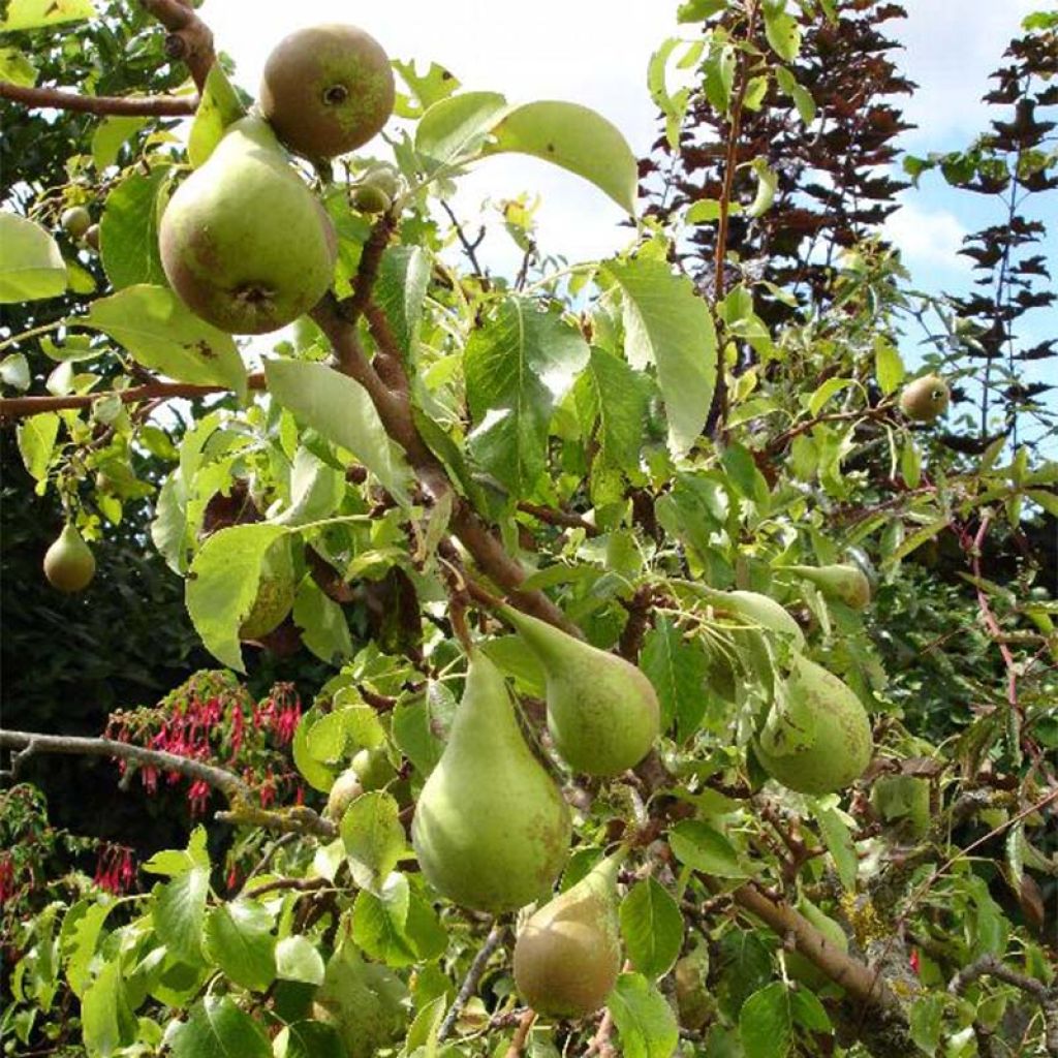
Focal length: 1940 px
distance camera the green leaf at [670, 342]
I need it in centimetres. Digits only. 79.3
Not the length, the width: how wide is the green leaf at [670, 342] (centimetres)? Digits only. 3.8
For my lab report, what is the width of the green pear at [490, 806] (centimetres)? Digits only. 5.6
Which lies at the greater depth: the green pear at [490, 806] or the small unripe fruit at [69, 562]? small unripe fruit
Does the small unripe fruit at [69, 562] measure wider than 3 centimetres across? Yes.
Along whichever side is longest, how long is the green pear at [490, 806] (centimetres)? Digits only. 9.8
